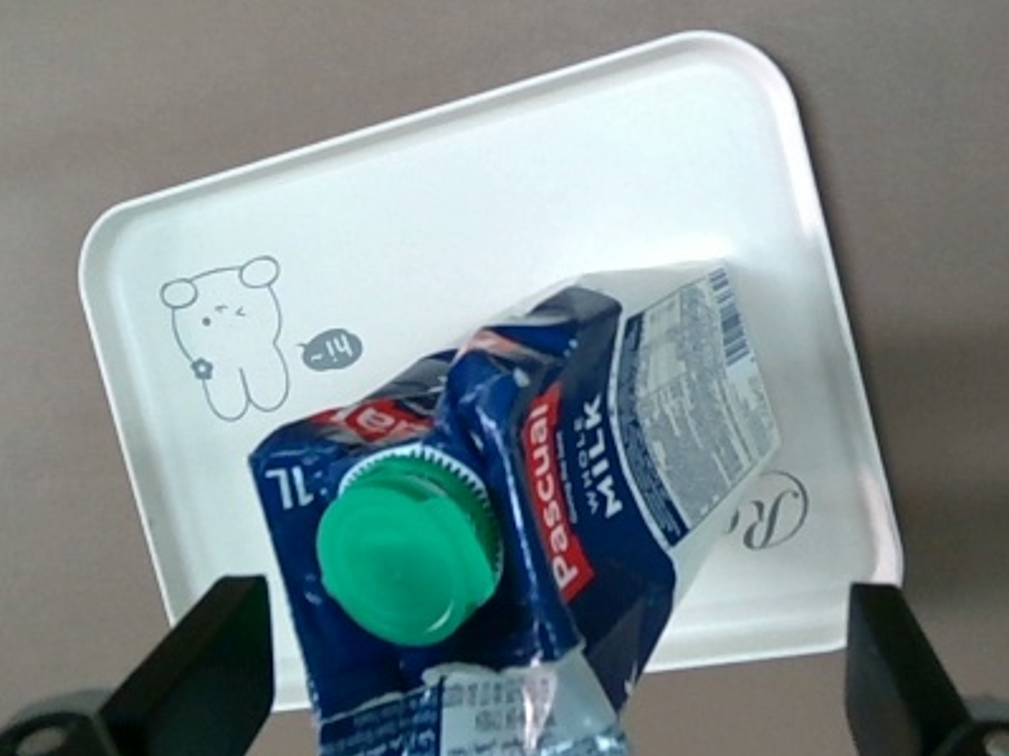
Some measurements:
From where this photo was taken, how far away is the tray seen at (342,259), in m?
Looks like 0.390m.
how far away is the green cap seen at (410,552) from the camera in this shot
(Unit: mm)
Its depth is about 165mm.
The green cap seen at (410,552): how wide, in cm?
Somewhere near 3.0cm.
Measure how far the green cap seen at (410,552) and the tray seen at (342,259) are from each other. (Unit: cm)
Roughly 24.3cm.
